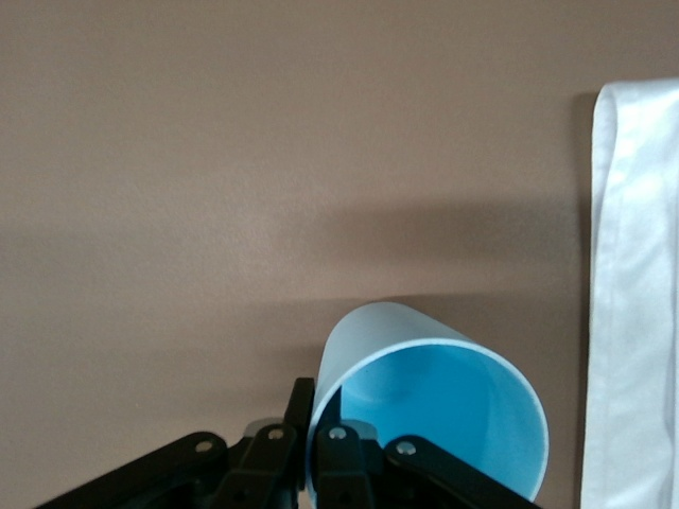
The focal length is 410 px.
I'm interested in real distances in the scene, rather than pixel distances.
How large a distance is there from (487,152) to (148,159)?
7.01 inches

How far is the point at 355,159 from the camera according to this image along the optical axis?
0.212 meters

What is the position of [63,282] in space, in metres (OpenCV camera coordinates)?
(-0.155, 0.013, 0.227)

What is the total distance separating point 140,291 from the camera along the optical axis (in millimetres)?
224

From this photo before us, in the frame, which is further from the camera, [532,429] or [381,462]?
[532,429]

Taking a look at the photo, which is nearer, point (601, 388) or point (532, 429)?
point (532, 429)

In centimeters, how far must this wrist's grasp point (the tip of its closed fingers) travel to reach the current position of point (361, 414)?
4.8

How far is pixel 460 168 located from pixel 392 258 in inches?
2.27

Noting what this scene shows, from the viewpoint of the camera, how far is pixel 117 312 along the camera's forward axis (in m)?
0.225

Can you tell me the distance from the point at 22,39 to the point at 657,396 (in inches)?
15.01

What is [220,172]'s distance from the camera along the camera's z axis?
8.55 inches

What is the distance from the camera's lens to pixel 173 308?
22.3 centimetres

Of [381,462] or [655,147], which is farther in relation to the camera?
[655,147]

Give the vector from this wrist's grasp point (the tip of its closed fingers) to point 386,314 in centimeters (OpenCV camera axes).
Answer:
(3.0, -3.7, 2.3)

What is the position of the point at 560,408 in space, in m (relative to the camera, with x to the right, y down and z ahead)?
(0.113, 0.078, 0.212)

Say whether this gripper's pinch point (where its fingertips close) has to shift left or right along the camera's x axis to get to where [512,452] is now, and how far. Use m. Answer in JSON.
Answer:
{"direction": "right", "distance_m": 0.070}

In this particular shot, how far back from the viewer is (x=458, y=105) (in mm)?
207

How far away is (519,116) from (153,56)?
0.193 m

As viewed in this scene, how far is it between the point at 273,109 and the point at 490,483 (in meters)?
0.189

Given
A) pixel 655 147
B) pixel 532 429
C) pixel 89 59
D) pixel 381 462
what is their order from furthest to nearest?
pixel 89 59 > pixel 655 147 > pixel 532 429 > pixel 381 462

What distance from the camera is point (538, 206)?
0.207 metres

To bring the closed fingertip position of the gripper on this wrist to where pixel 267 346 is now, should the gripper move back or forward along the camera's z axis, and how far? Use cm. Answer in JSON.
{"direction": "forward", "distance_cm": 5.7}

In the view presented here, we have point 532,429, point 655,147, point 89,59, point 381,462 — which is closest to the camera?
point 381,462

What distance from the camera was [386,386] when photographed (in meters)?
0.214

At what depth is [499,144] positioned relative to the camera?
0.207 meters

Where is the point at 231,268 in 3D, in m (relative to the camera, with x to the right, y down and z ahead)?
(-0.059, 0.005, 0.220)

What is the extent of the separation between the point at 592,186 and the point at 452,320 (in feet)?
0.316
